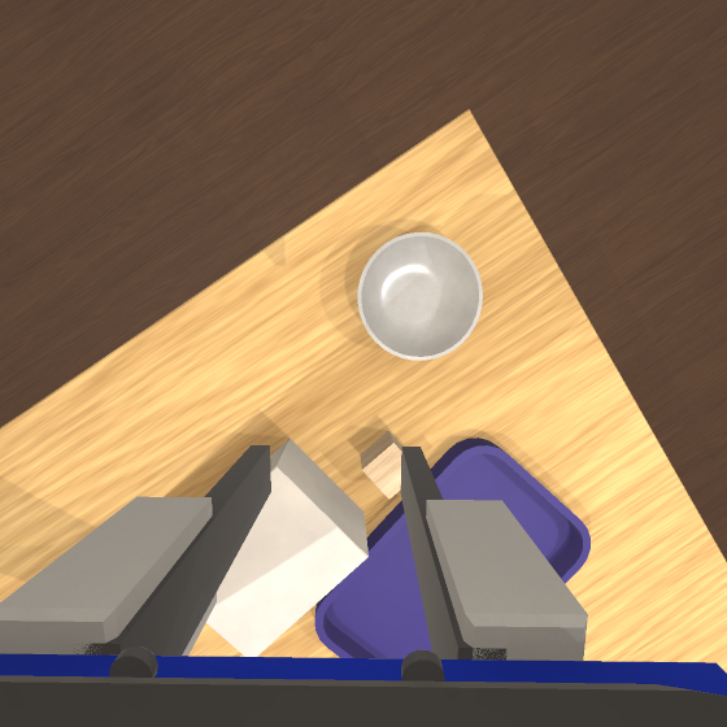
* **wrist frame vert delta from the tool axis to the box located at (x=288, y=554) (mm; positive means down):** 120
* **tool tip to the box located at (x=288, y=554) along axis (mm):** 119
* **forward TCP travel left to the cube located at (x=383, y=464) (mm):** 154
